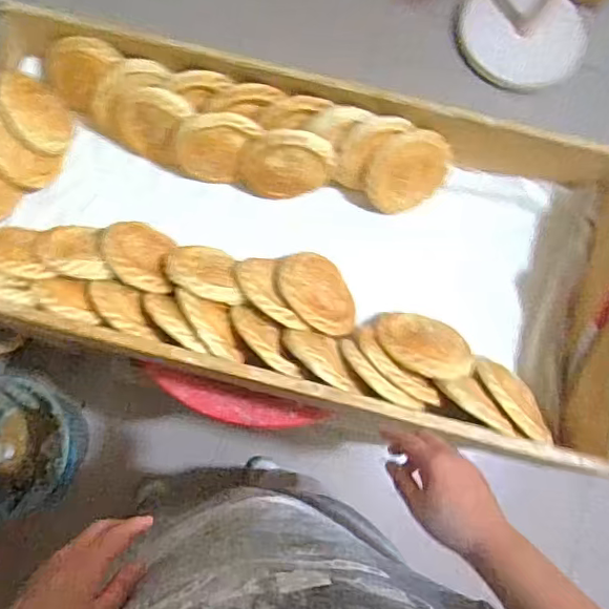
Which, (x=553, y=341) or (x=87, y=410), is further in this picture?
(x=87, y=410)

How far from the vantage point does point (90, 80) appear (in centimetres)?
79.2

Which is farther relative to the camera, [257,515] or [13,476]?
[13,476]

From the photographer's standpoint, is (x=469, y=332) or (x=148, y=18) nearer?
(x=469, y=332)

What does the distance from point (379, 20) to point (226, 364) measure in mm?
1588

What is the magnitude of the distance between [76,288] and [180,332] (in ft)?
0.496

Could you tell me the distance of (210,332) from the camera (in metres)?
0.724

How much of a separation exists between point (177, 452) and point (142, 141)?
0.800 meters

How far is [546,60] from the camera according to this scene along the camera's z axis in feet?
5.223

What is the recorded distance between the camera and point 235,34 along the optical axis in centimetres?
203.7

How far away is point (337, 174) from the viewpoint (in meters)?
0.839

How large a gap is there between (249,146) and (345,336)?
0.294 metres

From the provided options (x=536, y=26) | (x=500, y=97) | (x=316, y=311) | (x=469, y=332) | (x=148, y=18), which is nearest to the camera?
(x=316, y=311)

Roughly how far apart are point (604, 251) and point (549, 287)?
0.305ft

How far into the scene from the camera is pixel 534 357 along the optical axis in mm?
882

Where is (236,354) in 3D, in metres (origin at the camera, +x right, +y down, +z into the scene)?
(-0.087, 0.062, 0.745)

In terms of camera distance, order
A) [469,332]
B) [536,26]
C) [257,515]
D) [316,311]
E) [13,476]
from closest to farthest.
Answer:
[257,515] → [316,311] → [469,332] → [13,476] → [536,26]

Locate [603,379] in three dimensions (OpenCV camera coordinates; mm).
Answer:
(367, 90, 769)

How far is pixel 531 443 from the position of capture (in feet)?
2.346

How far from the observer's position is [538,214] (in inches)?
36.27

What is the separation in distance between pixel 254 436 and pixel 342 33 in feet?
4.539

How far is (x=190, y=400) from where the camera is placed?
0.849 m

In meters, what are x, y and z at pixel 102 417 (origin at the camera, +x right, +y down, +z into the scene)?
(-0.472, 0.261, 1.350)
